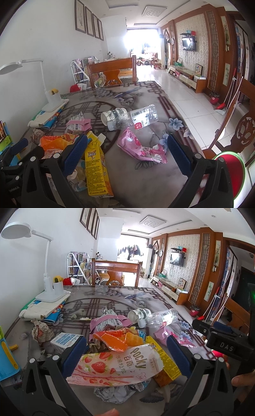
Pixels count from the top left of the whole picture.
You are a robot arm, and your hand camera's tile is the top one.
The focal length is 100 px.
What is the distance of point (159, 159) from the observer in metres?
0.187

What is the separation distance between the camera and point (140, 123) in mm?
307

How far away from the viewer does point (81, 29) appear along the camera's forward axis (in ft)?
3.671

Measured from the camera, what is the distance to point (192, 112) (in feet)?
4.800

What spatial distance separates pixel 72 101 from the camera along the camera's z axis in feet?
1.942

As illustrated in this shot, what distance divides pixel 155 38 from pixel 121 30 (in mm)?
2410

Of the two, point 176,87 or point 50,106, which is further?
point 176,87

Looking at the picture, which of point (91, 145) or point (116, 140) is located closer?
point (91, 145)

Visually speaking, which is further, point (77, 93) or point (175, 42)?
point (175, 42)

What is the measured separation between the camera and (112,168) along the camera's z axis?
21.1cm

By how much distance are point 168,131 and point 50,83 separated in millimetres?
966

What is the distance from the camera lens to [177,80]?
2891 mm

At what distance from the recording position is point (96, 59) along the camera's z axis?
5.543 ft

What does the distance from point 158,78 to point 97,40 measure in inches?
91.36

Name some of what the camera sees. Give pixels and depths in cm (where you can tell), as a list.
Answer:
- red stool [231, 174]
- clear plastic bottle [137, 119]
- paper cup [111, 115]: 33.8 cm
- pink foil wrapper [141, 148]: 21.5 cm
- table [127, 99]: 51.3 cm

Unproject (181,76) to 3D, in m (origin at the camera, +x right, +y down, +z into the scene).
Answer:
(1.678, -0.980, 2.628)

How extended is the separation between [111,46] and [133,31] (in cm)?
209.1

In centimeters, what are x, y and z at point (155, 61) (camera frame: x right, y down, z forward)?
(147.2, -246.0, 459.4)
